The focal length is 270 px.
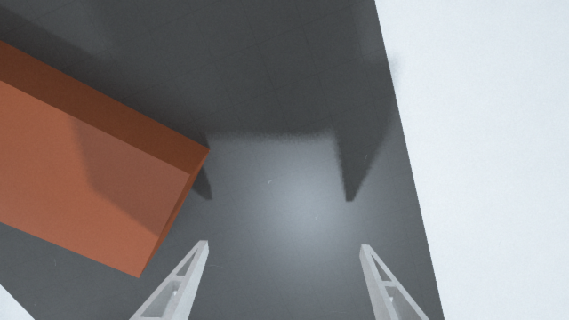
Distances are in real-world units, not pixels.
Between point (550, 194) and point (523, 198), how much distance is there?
0.013 metres

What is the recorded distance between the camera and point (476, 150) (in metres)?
0.121

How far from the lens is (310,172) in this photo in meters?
0.124

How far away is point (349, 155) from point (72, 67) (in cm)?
12.0

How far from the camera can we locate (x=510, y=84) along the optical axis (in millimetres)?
111

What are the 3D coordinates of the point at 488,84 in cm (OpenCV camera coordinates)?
(8.4, -3.1, 11.1)

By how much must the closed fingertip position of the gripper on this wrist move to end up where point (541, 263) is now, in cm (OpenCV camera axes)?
(13.8, 1.9, 3.2)

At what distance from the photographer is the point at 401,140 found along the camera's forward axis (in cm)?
11.9

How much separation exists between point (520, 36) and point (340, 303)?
0.495 ft

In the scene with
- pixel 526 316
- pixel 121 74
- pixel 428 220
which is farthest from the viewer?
pixel 526 316

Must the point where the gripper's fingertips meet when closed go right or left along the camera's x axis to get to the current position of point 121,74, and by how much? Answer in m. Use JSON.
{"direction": "left", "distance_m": 0.066}

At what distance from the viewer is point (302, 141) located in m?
0.119

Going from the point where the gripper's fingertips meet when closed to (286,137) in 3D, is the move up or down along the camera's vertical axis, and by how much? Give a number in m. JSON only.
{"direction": "up", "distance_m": 0.047}

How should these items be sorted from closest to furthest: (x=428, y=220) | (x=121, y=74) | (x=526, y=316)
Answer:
(x=121, y=74), (x=428, y=220), (x=526, y=316)

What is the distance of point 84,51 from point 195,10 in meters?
0.048

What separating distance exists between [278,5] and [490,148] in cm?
11.0

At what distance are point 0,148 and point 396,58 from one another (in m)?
0.147

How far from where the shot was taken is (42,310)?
156mm

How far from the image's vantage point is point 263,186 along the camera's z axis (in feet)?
0.416

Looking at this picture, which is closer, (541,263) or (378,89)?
(378,89)

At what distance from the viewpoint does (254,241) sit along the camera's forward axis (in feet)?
0.453

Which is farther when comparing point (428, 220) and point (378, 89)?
point (428, 220)

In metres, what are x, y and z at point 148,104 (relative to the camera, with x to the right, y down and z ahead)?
(-0.057, -0.023, 0.113)

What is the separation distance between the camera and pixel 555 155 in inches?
4.81

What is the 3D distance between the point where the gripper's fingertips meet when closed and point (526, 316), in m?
0.160

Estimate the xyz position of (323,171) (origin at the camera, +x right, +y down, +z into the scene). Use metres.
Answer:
(0.018, 0.005, 0.124)
